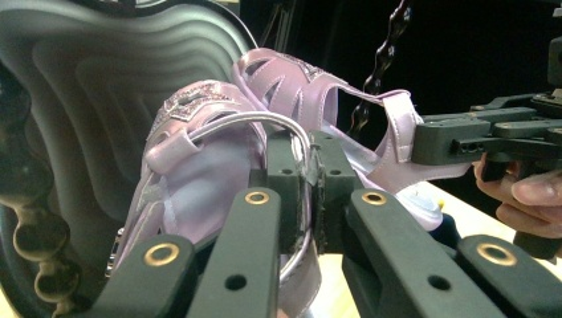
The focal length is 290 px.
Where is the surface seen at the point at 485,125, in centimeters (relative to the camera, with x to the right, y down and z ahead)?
(11.2, -1.9, 15.6)

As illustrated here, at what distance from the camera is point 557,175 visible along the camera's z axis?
160 millimetres

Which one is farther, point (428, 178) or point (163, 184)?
point (428, 178)

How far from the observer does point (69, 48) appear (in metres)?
0.23

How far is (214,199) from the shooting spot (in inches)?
5.03

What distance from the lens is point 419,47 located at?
121.4 centimetres

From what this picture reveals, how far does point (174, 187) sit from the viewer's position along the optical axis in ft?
0.41

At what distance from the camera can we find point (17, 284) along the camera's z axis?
0.14m

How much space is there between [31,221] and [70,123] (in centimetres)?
12.5

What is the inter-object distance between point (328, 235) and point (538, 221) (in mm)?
179

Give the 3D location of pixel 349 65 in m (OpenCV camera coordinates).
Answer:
(0.357, -0.487, 1.493)

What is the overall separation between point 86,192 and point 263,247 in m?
0.17

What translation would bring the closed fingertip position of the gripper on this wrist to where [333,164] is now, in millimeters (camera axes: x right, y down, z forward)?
(7, 0, -18)

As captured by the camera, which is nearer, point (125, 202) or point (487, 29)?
point (125, 202)

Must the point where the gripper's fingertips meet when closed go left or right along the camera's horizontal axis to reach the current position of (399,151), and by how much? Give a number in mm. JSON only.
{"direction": "right", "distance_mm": 58}

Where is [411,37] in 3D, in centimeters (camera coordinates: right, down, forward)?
(56.2, -52.1, 122.6)

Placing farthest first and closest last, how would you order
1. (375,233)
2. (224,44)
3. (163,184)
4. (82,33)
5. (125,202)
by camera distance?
(224,44), (82,33), (125,202), (163,184), (375,233)

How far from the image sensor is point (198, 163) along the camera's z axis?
12.7 cm

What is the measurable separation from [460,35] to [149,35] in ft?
4.00

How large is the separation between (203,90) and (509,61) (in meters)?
1.27

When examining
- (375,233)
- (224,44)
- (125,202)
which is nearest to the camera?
(375,233)

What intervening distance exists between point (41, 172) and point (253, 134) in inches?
3.14

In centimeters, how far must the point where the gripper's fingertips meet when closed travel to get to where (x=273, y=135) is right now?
2.5

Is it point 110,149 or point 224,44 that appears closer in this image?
point 110,149

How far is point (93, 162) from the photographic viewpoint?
19.5 cm

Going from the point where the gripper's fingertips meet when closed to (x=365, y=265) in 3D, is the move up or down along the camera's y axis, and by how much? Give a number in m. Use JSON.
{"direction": "down", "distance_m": 0.026}

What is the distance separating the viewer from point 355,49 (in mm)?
1451
